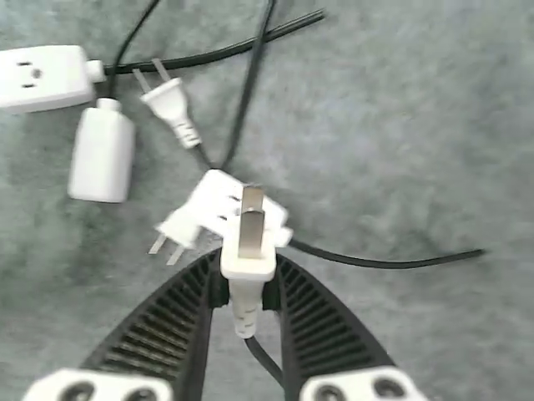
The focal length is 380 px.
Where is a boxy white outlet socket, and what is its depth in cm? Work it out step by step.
Location: (42, 78)
Edges: (47, 46), (54, 109)
Size in pixels = √((54 − 47)² + (109 − 46)²) = 63 px
True size ≈ 3.4 cm
Depth = focal length × true size / size in pixels = 380 × 3.4 / 63 = 20.5 cm
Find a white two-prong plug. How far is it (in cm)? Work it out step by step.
Location: (244, 249)
Edges: (220, 262), (275, 262)
Size in pixels = 275 − 220 = 55 px
True size ≈ 1.7 cm
Depth = focal length × true size / size in pixels = 380 × 1.7 / 55 = 11.7 cm
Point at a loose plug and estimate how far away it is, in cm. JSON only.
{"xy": [173, 113], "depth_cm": 21.6}
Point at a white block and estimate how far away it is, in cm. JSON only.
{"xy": [219, 207], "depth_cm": 19.8}
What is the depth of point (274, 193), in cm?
22.8
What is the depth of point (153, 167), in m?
0.226
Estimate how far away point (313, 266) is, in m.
0.230
